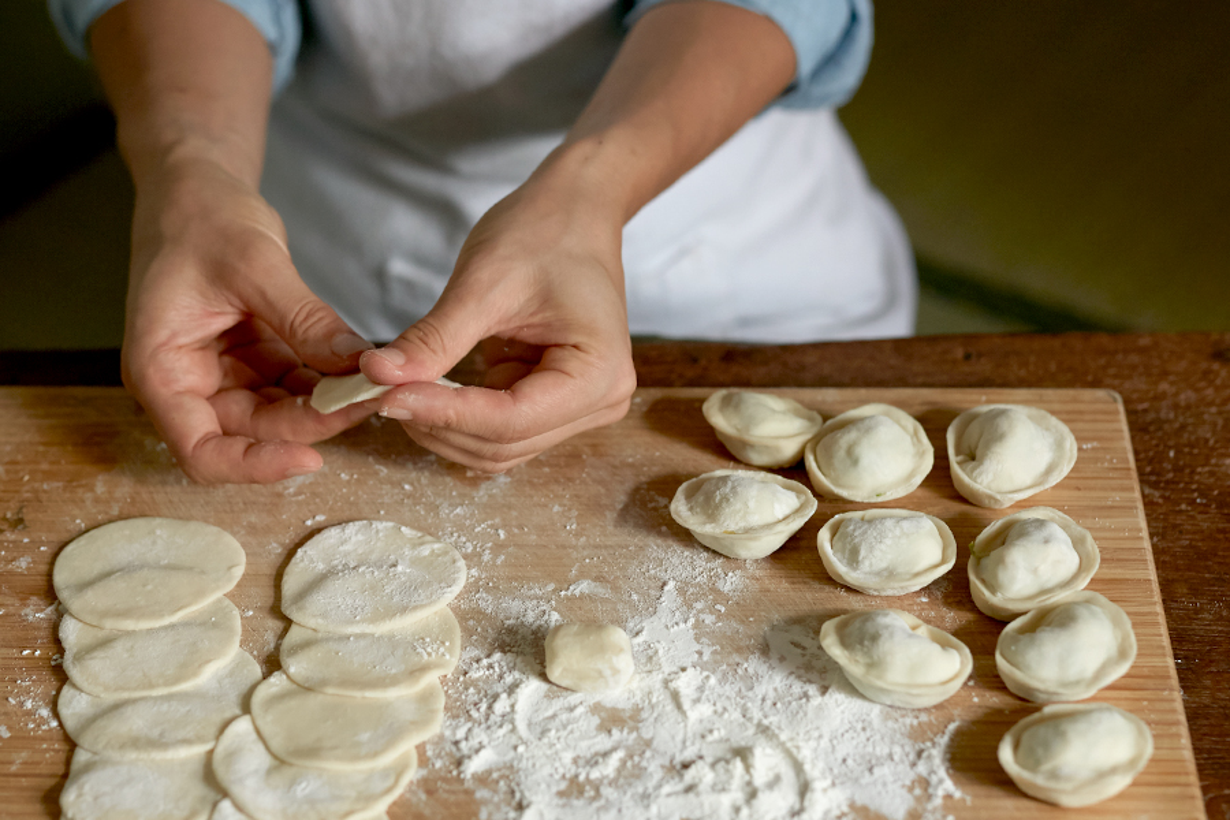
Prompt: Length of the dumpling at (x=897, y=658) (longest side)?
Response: Around 0.056m long.

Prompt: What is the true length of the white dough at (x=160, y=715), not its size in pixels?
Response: close to 0.068m

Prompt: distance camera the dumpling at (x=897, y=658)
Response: Its depth is about 0.473m.

